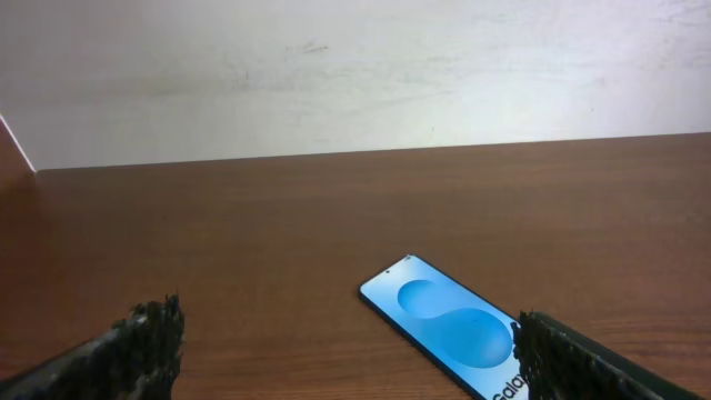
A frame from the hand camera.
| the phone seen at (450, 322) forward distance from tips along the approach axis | 14.9 centimetres |
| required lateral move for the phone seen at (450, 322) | Right |
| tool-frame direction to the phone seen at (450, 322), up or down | Down |
